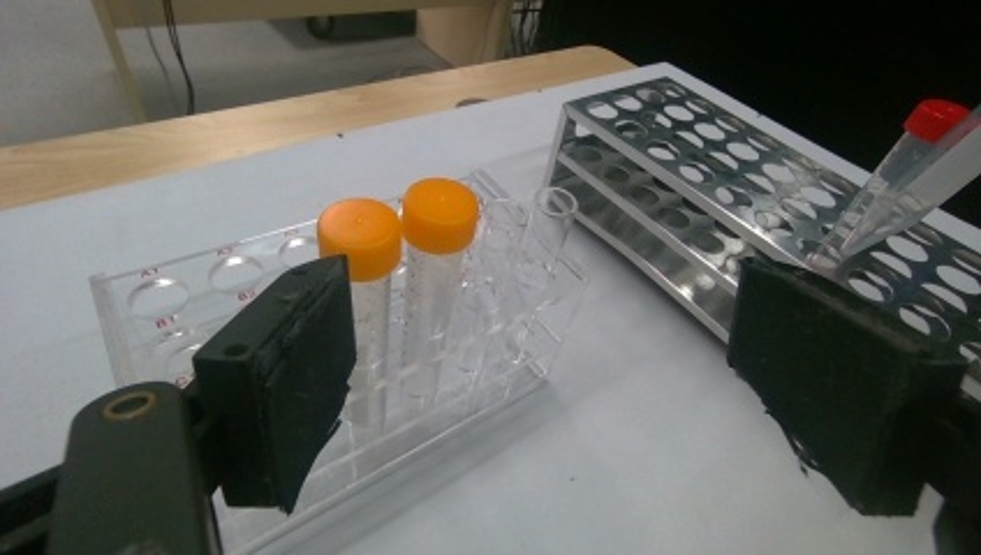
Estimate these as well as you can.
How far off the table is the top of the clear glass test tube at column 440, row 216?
123 millimetres

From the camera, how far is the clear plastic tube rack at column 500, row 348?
215 millimetres

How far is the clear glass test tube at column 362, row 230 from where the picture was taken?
124 millimetres

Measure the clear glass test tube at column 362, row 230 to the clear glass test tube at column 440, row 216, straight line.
21 millimetres

